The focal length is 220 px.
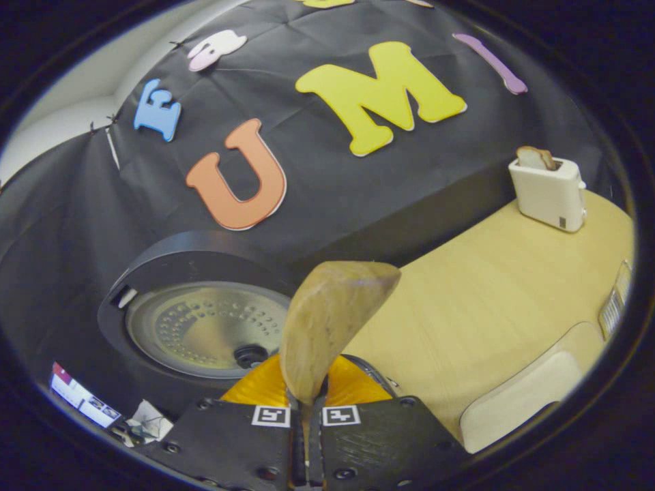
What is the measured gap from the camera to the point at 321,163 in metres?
0.554

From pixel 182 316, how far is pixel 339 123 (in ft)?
1.869

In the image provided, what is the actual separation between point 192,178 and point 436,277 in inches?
32.56

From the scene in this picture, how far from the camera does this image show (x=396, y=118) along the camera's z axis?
0.459 m

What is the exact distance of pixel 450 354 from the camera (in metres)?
0.303

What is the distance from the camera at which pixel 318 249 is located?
65.3 cm

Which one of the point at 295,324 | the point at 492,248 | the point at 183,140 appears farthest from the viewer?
the point at 183,140

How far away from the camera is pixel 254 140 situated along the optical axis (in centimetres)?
56.6

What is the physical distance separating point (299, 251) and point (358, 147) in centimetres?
37.2

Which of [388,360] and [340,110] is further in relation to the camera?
[340,110]

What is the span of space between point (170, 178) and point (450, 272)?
0.970m

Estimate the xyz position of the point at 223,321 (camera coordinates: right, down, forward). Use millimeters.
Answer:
(-93, 77, 177)

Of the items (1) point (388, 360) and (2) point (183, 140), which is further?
(2) point (183, 140)

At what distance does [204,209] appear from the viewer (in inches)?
26.95

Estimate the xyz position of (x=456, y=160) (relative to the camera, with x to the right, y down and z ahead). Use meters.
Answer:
(0.337, -0.252, 0.473)

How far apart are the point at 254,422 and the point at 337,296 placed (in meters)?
0.063

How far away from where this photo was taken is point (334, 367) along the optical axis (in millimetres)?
109

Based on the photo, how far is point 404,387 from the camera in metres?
0.296

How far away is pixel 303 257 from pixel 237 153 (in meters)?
0.418

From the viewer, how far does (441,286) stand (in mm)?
473

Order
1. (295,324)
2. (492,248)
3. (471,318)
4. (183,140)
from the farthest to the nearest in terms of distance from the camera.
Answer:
(183,140) → (492,248) → (471,318) → (295,324)

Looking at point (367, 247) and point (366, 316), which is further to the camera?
point (367, 247)

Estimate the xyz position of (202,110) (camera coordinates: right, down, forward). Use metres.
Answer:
(-0.392, -0.536, 0.544)
